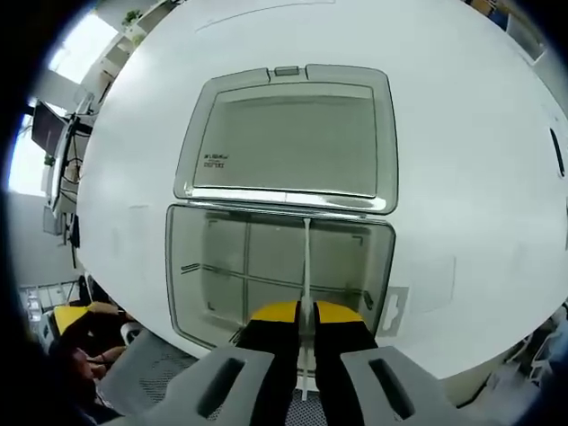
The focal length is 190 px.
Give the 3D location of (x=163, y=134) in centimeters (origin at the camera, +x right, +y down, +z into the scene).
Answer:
(-16.6, -10.6, 20.3)

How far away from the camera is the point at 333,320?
0.264 ft

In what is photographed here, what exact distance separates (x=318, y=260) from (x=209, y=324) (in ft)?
0.461

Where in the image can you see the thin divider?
(307, 259)

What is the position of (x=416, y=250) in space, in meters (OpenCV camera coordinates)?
(0.111, 0.031, 0.129)

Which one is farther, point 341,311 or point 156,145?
point 156,145

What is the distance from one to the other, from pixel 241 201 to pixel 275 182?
2.7 cm

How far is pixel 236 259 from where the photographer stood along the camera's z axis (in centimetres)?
16.5

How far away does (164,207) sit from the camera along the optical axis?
0.191 meters

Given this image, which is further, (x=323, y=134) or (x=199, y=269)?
(x=199, y=269)

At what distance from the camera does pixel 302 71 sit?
0.124 metres

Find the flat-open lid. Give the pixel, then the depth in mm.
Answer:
(289, 137), 134 mm

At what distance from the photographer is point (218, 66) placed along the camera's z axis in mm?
191

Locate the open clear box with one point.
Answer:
(190, 295)

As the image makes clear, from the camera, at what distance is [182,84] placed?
0.674ft

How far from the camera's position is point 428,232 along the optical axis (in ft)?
0.418

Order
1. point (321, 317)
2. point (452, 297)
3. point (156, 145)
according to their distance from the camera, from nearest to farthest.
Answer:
point (321, 317)
point (452, 297)
point (156, 145)

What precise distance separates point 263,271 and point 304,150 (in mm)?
105

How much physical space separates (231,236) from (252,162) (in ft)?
0.232

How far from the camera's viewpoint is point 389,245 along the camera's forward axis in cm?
9.6
